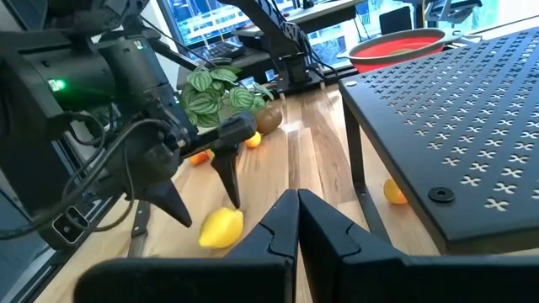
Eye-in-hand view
Q: Assuming the yellow lemon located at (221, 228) and the small round orange fruit located at (253, 146) were identical in real size, which would cover more pixels, the yellow lemon or the small round orange fruit located at (253, 146)?
A: the yellow lemon
Q: Turn the image a quarter turn anticlockwise: which of the small round orange fruit located at (253, 146) or the yellow lemon is then nearer the left-hand edge?
A: the small round orange fruit
Q: Which of the yellow lemon or the small round orange fruit located at (253, 146) could a straight wire from the camera reach only using the longer length?
A: the small round orange fruit
